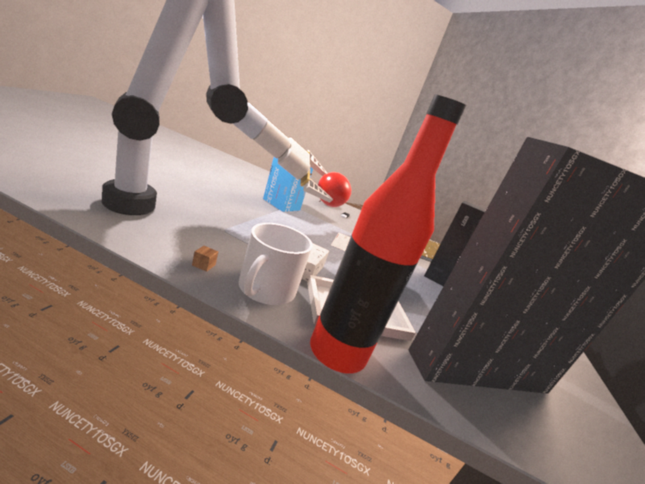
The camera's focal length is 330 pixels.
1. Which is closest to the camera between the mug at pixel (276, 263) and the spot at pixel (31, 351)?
The mug at pixel (276, 263).
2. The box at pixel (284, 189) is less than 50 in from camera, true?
Yep.
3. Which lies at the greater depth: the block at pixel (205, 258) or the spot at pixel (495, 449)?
The block at pixel (205, 258).
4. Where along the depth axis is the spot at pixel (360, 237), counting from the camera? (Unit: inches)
Approximately 13.0 in.
